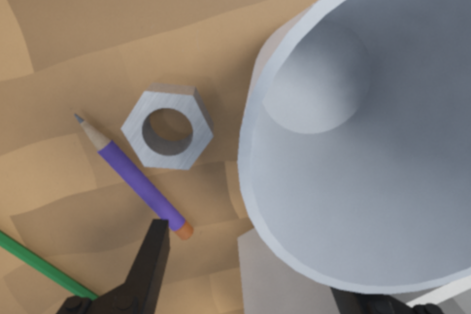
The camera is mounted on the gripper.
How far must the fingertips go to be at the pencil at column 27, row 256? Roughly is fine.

About 6 inches

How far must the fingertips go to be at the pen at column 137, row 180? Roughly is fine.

About 3 inches

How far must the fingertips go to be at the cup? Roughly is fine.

About 3 inches

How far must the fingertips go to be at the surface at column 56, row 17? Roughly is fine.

About 5 inches

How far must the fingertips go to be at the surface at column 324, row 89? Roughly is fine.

About 3 inches

